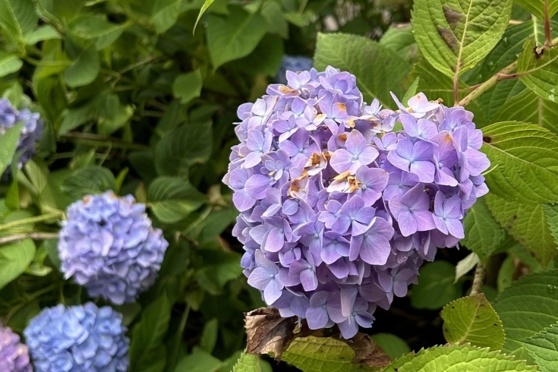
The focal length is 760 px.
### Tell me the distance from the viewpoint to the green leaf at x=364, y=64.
Roughly 56.4 cm.

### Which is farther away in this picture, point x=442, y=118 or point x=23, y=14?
Point x=23, y=14.

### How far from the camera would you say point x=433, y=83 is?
Roughly 51.9 cm.

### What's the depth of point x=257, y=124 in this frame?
Roughly 42.8 cm.

